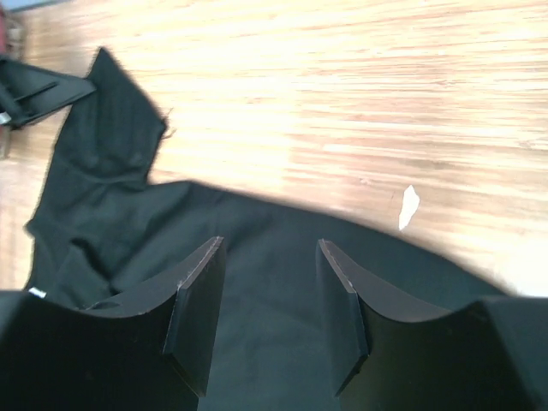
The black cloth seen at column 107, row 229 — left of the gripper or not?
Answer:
Yes.
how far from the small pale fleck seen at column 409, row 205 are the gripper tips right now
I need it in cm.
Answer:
12.2
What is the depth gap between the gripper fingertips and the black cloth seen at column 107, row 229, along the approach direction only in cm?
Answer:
14.6
